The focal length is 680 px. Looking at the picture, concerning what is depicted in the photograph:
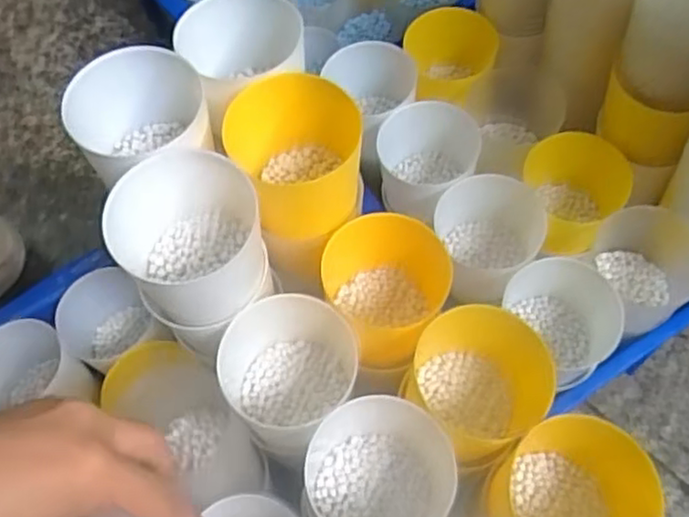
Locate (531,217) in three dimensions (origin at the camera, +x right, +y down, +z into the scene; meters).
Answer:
(0.121, -0.026, 0.442)

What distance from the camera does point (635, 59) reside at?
0.390 meters

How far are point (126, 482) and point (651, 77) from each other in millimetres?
345

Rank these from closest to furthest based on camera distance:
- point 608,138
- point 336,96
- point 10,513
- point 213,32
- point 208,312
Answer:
point 10,513, point 208,312, point 336,96, point 213,32, point 608,138

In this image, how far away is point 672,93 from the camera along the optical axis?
0.382 m

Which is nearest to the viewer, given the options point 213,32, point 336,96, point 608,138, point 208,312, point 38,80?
point 208,312

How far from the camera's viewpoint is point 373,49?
46.7cm

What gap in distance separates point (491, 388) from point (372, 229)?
0.106 m

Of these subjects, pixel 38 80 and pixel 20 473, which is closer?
pixel 20 473

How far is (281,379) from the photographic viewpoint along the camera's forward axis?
358 millimetres

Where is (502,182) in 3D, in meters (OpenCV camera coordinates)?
(0.098, -0.048, 0.424)

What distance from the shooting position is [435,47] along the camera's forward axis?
51.6cm

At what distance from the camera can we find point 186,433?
15.05 inches

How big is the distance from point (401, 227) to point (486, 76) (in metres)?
0.174

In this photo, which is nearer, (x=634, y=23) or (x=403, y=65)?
(x=634, y=23)

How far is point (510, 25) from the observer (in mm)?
487

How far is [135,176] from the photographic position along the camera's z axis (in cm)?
29.9

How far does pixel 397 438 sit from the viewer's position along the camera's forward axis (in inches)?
13.59

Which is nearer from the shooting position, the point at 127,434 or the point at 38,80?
the point at 127,434

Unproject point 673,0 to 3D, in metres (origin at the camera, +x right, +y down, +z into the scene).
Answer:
(0.173, -0.135, 0.355)

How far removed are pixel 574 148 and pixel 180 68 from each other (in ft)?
0.842

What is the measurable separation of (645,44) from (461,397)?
0.730 feet

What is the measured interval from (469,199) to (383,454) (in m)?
0.174
